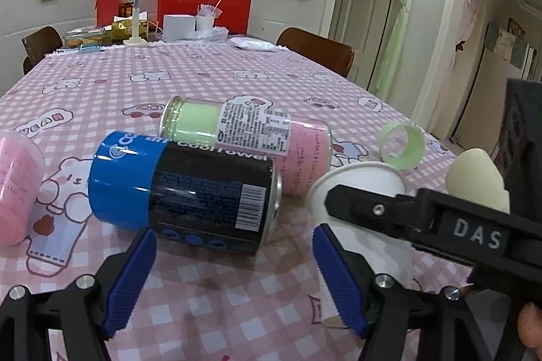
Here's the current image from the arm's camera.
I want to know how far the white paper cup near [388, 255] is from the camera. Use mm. 111mm
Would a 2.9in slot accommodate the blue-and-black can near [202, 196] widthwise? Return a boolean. True
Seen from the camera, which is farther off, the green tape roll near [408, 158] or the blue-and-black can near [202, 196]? The green tape roll
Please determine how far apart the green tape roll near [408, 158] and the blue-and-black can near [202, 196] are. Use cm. 29.8cm
